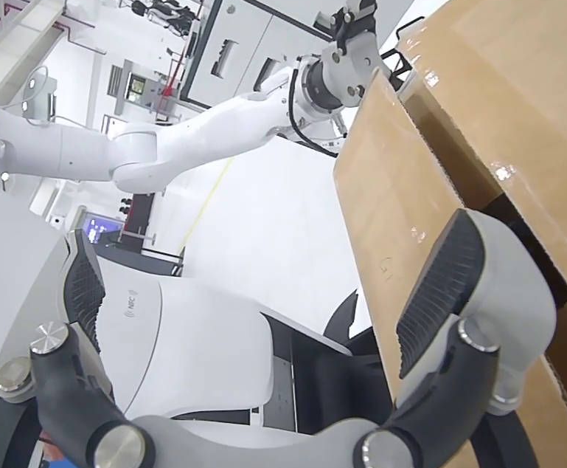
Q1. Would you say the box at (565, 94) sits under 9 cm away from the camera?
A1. no

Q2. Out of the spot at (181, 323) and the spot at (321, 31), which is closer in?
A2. spot at (181, 323)

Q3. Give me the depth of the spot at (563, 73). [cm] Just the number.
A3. 18.3

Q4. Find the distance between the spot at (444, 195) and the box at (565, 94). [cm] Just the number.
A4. 8.8

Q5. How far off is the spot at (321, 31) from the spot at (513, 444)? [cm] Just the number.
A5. 96.0

